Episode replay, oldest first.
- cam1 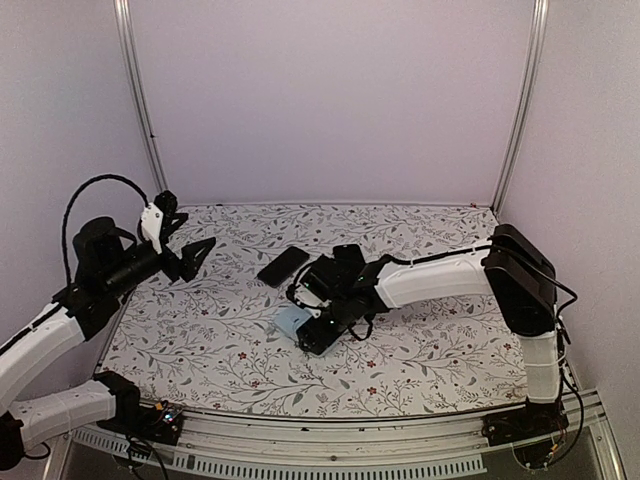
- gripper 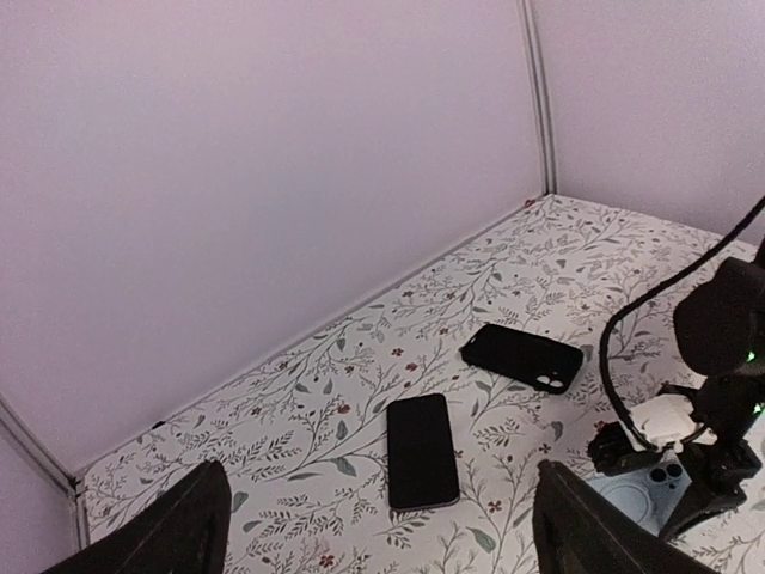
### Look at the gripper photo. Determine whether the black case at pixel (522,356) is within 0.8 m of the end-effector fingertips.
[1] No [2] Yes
2

